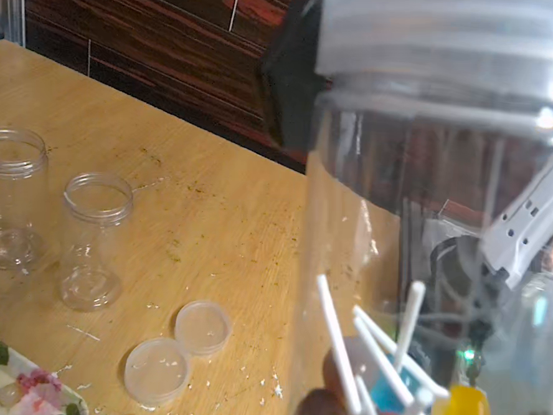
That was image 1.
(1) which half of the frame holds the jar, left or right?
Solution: left
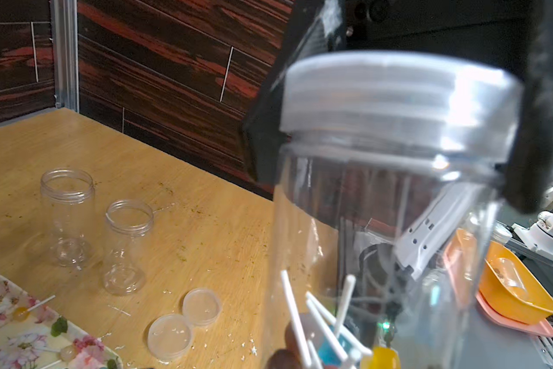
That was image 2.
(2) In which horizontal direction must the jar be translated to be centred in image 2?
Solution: right
